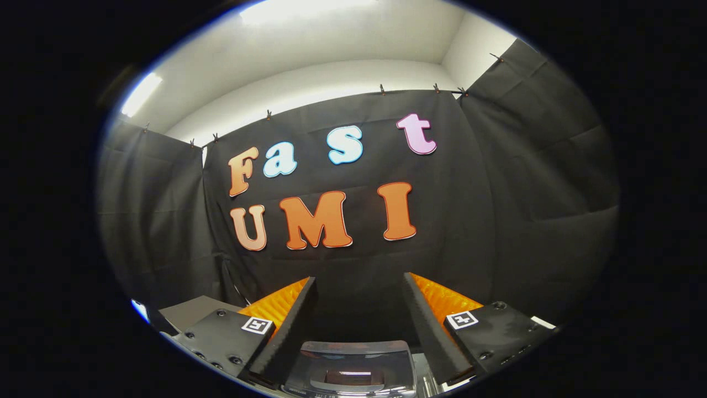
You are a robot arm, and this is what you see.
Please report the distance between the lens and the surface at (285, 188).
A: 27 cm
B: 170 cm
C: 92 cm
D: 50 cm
C
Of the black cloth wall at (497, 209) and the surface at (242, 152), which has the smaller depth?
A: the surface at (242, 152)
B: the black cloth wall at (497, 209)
B
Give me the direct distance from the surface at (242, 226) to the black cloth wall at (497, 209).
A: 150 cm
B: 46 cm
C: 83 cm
A
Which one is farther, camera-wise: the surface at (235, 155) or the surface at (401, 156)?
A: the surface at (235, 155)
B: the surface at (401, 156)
A
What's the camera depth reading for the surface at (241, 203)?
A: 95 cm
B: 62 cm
A
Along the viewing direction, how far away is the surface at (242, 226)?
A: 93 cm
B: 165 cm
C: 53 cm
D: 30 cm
A
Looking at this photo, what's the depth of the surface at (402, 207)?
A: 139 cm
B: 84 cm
B
